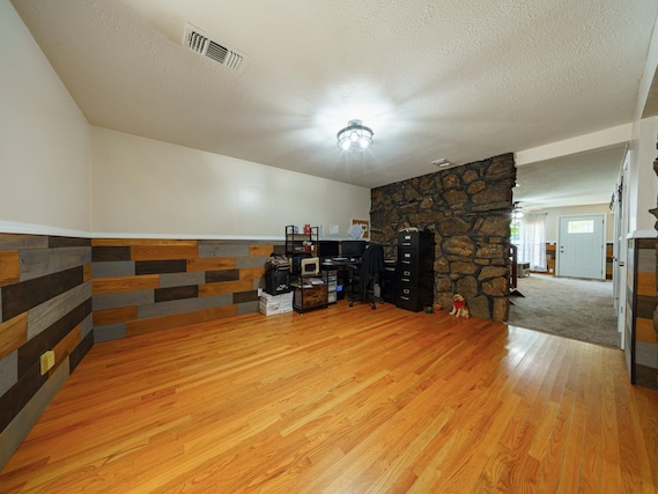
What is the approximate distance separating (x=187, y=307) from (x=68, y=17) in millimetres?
2684

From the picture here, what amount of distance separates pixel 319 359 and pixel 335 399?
55cm

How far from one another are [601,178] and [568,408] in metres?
4.92

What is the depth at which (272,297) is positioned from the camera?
3.35 m

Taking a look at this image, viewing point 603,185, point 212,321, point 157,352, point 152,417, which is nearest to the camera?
point 152,417

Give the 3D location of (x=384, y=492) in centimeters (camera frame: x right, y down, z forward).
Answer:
(25, 111, 102)

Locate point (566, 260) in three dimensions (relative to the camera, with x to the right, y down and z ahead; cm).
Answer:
(756, 45, 734)

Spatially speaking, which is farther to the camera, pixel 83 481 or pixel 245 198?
pixel 245 198

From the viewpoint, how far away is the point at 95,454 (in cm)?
115

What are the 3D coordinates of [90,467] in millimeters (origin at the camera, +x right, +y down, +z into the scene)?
(-1181, 1092, 1082)

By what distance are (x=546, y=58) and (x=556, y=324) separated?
3325 millimetres

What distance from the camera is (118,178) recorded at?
8.25 ft

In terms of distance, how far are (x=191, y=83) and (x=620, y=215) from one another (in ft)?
19.6

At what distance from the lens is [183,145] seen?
2.86 m

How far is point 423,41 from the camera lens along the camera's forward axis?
139 cm

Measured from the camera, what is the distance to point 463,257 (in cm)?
362

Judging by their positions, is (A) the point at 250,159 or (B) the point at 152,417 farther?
(A) the point at 250,159

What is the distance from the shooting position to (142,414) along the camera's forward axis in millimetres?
1422

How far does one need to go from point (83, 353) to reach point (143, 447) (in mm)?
1586

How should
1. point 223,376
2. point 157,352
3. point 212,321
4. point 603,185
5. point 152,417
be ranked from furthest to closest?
1. point 603,185
2. point 212,321
3. point 157,352
4. point 223,376
5. point 152,417

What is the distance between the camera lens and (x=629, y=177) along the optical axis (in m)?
2.26

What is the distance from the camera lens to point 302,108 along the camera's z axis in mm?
2071

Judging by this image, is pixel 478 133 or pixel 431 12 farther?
pixel 478 133
